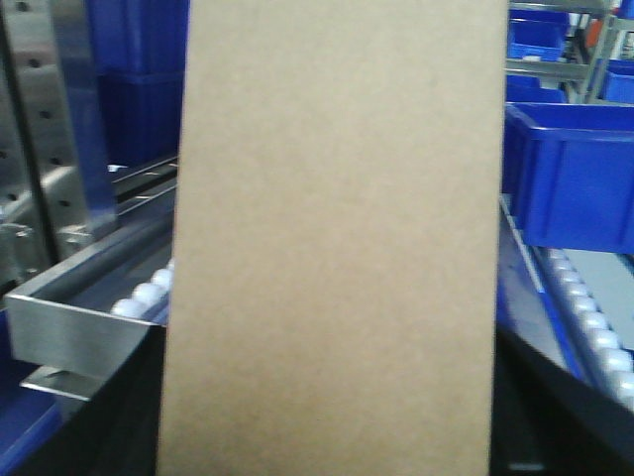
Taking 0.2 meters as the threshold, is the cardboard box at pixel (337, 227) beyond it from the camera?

no

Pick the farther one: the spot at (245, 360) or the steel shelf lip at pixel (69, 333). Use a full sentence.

Ranking the spot at (245, 360) and the steel shelf lip at pixel (69, 333) by depth, the farther comes out as the steel shelf lip at pixel (69, 333).

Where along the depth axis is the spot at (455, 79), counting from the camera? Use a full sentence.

Seen from the camera, the spot at (455, 79) lies at a depth of 8 centimeters.

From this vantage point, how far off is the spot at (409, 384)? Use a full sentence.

The estimated depth of the spot at (409, 384) from the camera is 8 centimeters.

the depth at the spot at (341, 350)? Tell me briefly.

The depth of the spot at (341, 350) is 8 centimeters.

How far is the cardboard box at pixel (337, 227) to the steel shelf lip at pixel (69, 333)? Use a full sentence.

Taking depth into account, the cardboard box at pixel (337, 227) and the steel shelf lip at pixel (69, 333) are 42 centimeters apart.

